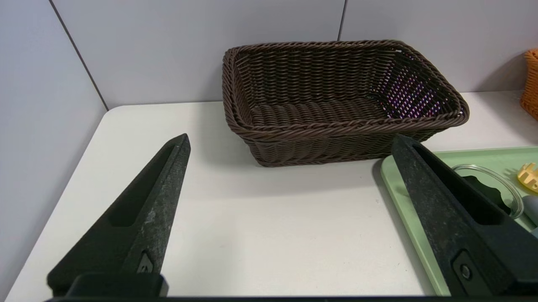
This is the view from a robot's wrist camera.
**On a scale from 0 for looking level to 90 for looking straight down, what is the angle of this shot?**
47°

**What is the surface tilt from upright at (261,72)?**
11°

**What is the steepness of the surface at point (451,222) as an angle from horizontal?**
86°

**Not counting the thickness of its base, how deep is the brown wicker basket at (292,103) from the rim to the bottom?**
3.7 inches

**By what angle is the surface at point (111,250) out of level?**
14°

